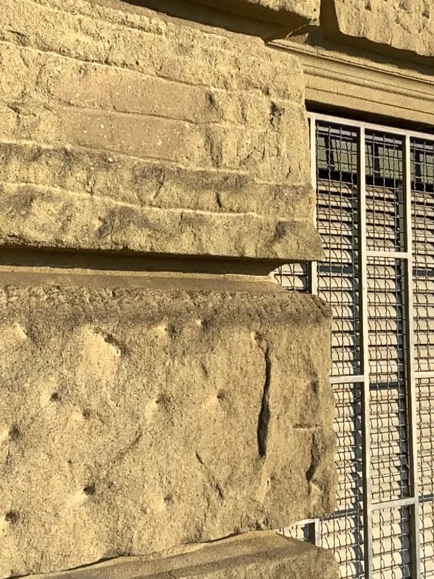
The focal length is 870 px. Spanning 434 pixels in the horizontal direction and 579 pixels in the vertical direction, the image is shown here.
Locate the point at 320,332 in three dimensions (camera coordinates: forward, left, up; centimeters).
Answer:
(175, -21, -9)

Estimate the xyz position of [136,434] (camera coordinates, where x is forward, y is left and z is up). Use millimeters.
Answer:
(1484, 134, -241)

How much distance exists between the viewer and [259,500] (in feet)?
5.27

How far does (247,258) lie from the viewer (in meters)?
1.74

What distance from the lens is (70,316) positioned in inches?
56.7

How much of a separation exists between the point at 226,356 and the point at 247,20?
2.86 ft

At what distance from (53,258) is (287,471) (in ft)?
1.93

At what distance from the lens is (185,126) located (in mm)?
1609

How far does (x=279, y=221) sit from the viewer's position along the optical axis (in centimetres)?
169

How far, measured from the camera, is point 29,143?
1426mm

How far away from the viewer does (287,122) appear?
1764 millimetres

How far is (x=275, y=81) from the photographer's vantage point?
1764mm

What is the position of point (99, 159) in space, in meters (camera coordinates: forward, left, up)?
(1.50, 0.20, 0.22)

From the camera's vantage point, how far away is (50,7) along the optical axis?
1.48 metres
